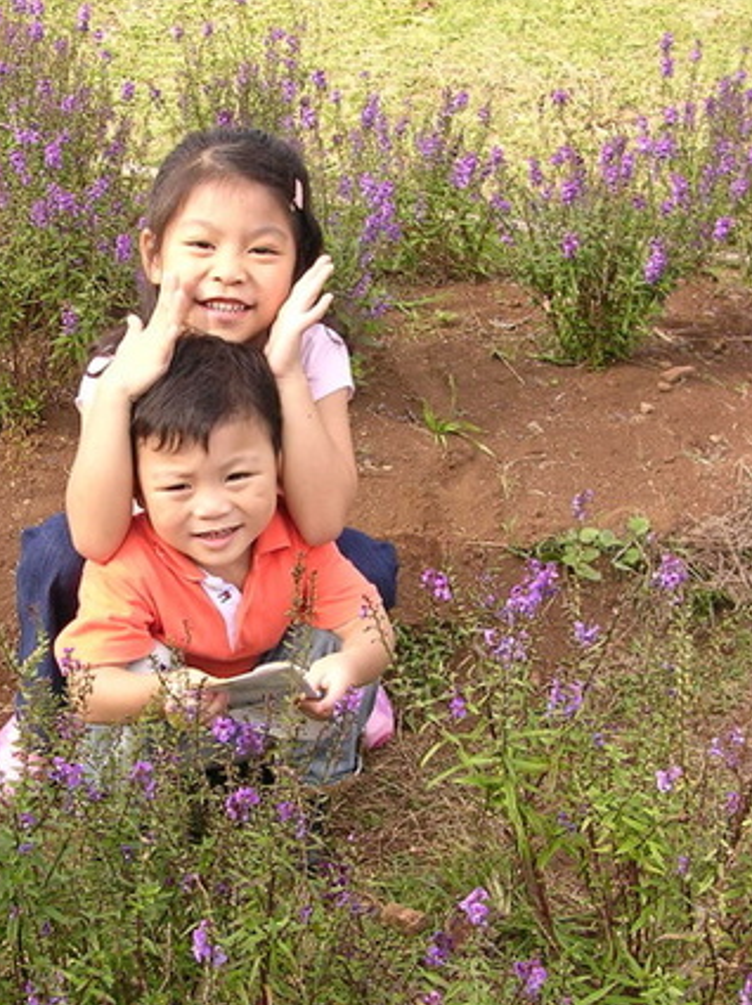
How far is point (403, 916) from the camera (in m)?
2.857
